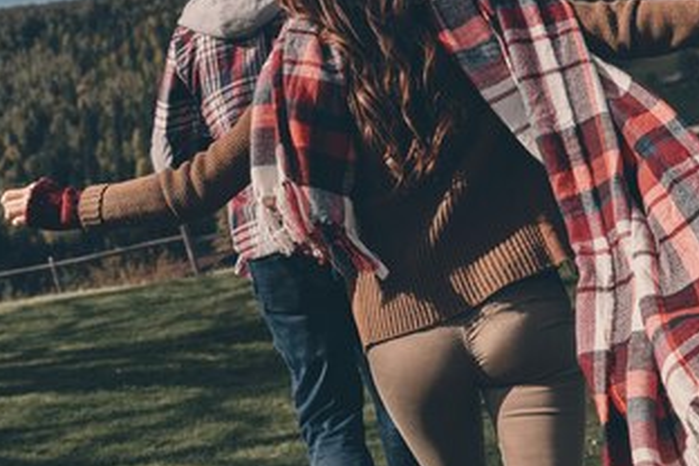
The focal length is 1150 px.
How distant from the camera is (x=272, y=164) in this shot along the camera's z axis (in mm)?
2201

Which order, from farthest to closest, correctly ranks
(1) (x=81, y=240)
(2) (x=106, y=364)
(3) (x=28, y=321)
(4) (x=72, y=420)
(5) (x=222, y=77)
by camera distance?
(1) (x=81, y=240)
(3) (x=28, y=321)
(2) (x=106, y=364)
(4) (x=72, y=420)
(5) (x=222, y=77)

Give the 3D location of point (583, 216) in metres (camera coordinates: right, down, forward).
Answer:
(0.45, -0.03, 2.18)

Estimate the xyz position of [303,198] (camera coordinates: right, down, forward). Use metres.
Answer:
(-0.09, -0.07, 2.15)

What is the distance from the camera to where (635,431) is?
2.25 meters

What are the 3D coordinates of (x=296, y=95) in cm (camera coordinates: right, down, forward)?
(-10, -26, 215)

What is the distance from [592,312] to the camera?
7.20 ft

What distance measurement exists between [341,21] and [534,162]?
480 mm

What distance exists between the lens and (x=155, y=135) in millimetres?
3351

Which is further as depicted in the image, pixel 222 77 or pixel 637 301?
pixel 222 77

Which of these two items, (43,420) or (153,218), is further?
(43,420)

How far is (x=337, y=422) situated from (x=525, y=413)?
4.12ft

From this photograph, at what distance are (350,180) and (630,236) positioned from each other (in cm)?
55

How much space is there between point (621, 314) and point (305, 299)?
4.07 feet

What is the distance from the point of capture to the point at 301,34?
2174mm

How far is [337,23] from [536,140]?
435 mm

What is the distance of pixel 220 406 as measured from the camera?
8428mm

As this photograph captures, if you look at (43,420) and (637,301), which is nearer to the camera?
(637,301)

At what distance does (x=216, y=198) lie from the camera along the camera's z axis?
7.67 feet

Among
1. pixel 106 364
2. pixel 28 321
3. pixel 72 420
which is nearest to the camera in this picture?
pixel 72 420

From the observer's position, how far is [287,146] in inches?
85.4

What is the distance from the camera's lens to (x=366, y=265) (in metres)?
2.20

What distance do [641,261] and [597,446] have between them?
3.63 meters
